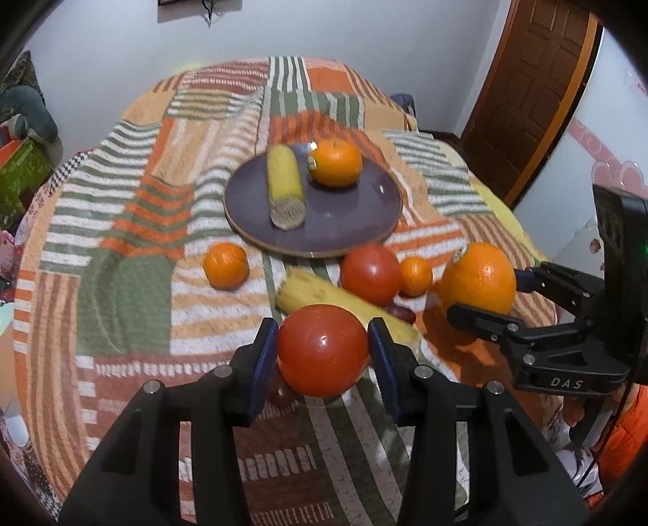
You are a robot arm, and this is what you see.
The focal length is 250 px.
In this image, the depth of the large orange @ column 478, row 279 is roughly 141 millimeters.
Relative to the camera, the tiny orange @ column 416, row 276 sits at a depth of 193 millimeters.
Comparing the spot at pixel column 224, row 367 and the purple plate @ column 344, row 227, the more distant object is the purple plate @ column 344, row 227.
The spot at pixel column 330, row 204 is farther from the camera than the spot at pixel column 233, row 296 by 81 millimeters.
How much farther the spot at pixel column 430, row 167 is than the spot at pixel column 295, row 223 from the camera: 114 millimeters.
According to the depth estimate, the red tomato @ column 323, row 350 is 100 millimeters from the camera.
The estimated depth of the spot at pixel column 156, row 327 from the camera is 154 millimeters.
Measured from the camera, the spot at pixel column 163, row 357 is 141 millimeters away.
